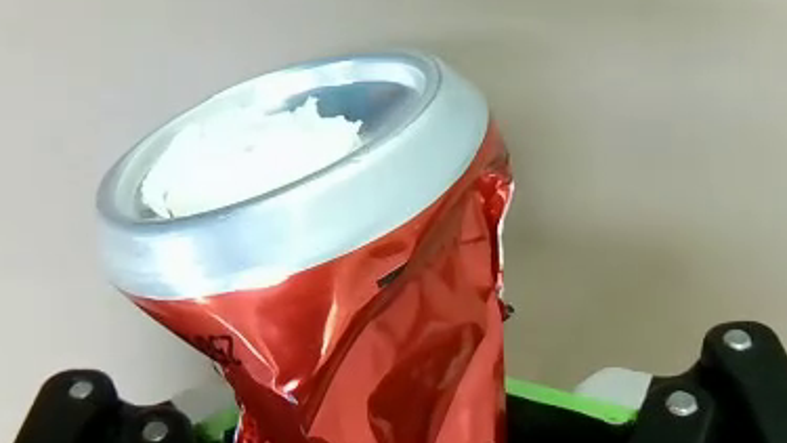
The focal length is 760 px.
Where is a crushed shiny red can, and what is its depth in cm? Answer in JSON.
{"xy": [338, 292], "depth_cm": 9.0}
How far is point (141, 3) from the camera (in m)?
0.168
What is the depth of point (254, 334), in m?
0.089
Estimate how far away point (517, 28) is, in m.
0.163
